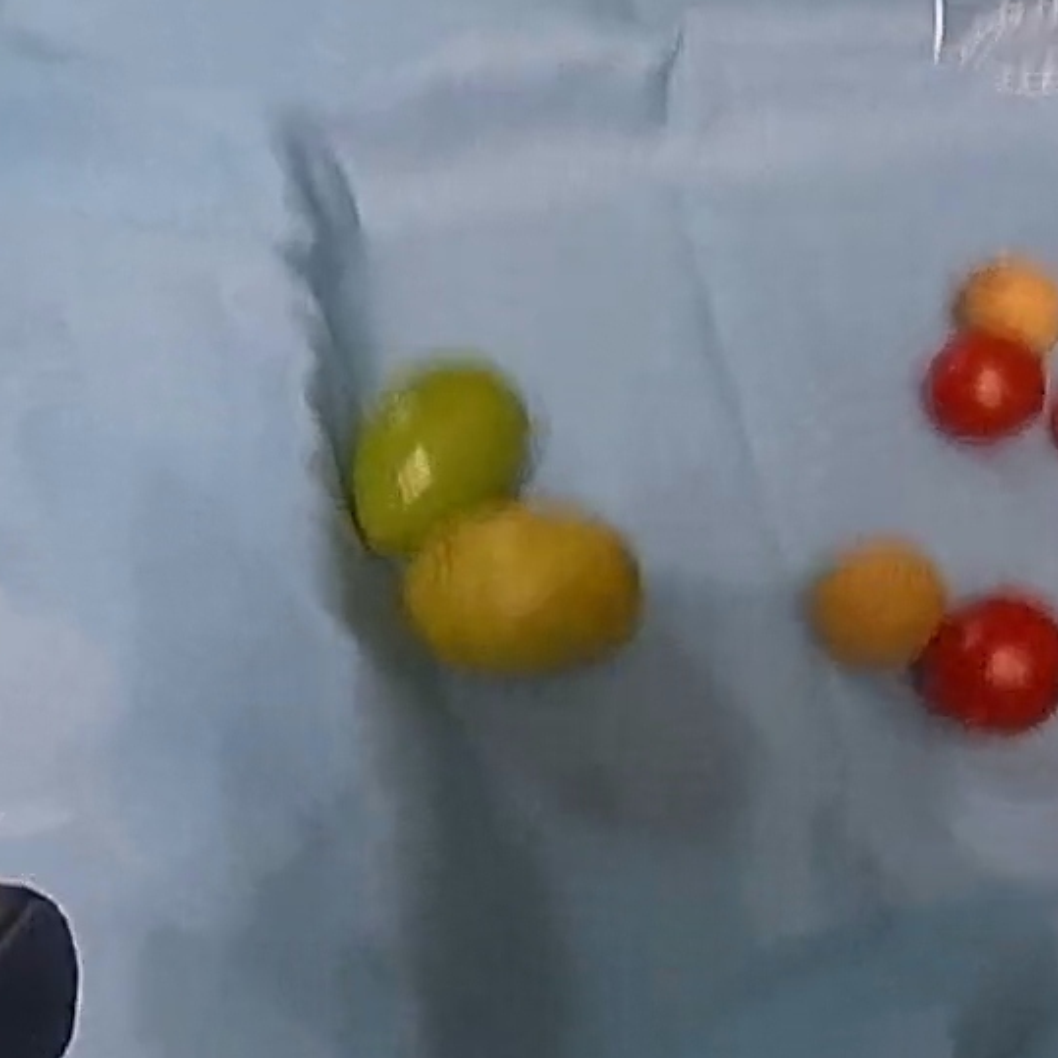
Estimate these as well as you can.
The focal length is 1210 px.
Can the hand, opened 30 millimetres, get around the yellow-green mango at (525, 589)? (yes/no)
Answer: No.
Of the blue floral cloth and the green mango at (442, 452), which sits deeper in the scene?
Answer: The blue floral cloth.
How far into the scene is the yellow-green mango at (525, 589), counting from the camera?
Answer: 220 millimetres.
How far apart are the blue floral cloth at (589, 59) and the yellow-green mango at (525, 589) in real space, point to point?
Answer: 168 millimetres.
